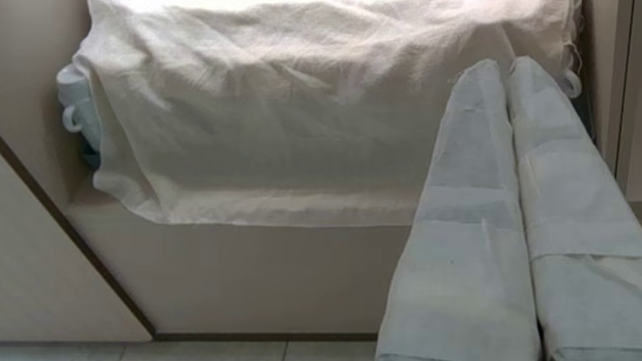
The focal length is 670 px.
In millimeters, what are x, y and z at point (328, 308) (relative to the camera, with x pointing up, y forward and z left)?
(-220, 1200, -20)

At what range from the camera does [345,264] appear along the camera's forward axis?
42.76 inches

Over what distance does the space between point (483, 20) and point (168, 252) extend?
0.623 m

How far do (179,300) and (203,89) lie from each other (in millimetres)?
425

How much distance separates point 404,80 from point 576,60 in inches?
9.39

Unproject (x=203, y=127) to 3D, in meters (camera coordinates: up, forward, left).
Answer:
(0.081, 1.033, 0.167)

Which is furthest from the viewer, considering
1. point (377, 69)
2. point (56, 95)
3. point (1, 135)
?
point (56, 95)

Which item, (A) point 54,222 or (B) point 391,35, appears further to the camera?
(A) point 54,222

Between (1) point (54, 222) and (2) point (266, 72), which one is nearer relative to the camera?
(2) point (266, 72)

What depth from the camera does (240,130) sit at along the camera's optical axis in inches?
40.02

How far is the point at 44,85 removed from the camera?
3.443ft

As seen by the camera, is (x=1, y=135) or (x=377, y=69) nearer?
(x=377, y=69)

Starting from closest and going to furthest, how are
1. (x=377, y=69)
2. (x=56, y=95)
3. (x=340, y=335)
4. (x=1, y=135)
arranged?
(x=377, y=69) < (x=1, y=135) < (x=56, y=95) < (x=340, y=335)

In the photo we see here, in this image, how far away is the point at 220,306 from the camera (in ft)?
4.082

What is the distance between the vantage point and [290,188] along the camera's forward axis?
102.0cm

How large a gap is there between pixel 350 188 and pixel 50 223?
1.507 ft

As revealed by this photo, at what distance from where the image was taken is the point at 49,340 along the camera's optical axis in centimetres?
142.2

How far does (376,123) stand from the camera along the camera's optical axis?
0.939m

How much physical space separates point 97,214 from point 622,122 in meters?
0.782

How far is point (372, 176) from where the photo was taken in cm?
97.6

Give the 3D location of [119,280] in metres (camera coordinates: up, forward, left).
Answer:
(-0.166, 1.232, 0.331)

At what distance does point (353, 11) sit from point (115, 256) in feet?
1.839

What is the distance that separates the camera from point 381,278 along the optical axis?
3.615 feet
